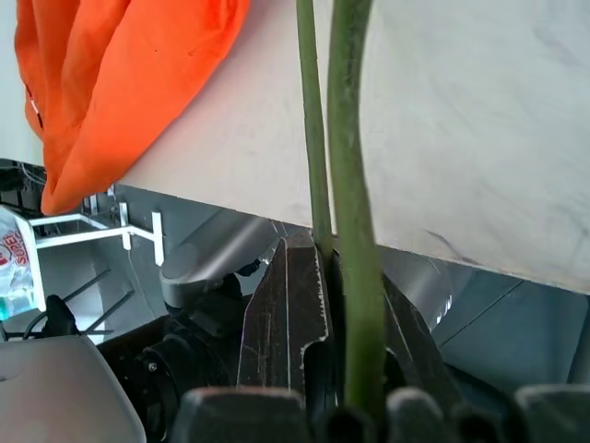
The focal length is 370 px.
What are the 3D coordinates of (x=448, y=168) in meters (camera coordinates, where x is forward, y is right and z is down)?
(0.120, 0.052, -0.017)

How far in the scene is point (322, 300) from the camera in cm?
6.5

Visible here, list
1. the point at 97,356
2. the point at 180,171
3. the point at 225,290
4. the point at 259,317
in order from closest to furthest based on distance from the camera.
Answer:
1. the point at 259,317
2. the point at 180,171
3. the point at 97,356
4. the point at 225,290

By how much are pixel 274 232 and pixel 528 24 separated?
45.4cm

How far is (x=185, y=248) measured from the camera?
49.0cm

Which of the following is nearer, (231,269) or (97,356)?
(97,356)

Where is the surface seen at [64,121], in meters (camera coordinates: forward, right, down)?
(0.274, -0.172, -0.076)

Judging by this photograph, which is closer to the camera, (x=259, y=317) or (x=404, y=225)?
(x=259, y=317)

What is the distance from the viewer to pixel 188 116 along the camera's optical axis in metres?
0.209

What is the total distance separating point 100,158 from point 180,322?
20.5 cm

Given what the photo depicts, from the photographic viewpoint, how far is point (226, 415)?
0.044 m

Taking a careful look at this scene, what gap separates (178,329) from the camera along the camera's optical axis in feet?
1.215

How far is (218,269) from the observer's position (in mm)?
480

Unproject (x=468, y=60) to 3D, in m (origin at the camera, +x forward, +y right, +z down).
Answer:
(0.111, 0.055, -0.050)

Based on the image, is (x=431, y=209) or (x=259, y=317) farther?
(x=431, y=209)

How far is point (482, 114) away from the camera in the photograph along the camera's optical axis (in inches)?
4.37

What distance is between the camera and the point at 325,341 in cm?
5.9

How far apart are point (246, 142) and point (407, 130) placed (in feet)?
0.271

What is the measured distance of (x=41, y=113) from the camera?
11.88 inches

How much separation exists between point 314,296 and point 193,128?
169 millimetres

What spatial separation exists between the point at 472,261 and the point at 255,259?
41.8 cm

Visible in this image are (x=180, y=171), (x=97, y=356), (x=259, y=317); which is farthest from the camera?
(x=97, y=356)

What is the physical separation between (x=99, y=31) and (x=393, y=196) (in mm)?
187
